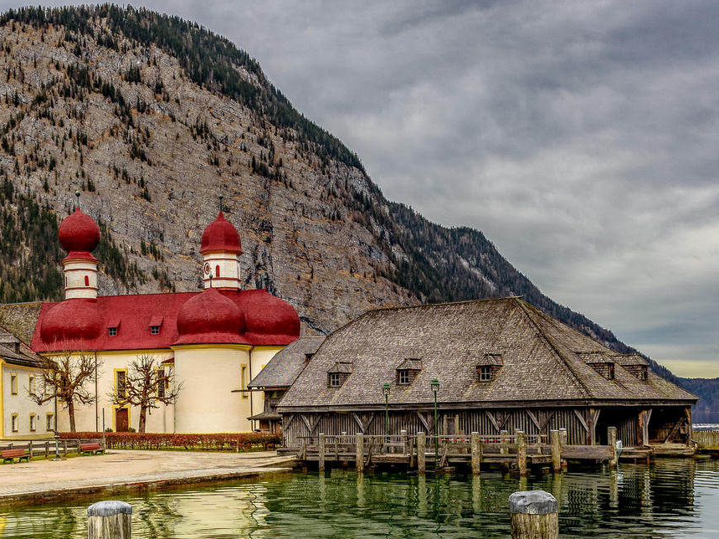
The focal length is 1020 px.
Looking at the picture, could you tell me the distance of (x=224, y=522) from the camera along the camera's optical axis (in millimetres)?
33027

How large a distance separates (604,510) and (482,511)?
4.37m

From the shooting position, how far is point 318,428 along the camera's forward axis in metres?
60.3

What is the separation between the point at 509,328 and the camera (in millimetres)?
60260

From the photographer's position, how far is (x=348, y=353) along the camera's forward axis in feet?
211

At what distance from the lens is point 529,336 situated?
5875 cm

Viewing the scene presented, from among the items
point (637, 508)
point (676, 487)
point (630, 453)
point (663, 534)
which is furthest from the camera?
point (630, 453)

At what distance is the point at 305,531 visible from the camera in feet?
103

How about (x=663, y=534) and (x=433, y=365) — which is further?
(x=433, y=365)

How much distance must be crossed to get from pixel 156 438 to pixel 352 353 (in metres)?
22.2

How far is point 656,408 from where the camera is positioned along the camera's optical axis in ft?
201

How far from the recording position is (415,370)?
197 feet

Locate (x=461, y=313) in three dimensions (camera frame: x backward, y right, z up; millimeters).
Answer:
(-64030, 6302, -2781)

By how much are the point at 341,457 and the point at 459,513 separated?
19.6 meters

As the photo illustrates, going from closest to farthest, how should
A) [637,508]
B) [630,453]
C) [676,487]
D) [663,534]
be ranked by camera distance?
[663,534], [637,508], [676,487], [630,453]

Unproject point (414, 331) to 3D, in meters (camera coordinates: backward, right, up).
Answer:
(-64.09, 3.41, -3.89)

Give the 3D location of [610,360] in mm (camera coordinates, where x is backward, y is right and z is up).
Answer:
(-59125, 14237, -5221)

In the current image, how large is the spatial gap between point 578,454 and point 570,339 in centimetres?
1207

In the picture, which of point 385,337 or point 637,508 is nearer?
point 637,508

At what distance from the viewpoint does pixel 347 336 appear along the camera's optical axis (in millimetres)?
66639

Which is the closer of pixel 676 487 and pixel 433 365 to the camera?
pixel 676 487

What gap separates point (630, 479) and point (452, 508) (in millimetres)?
14745

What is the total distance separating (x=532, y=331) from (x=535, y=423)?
21.3 ft
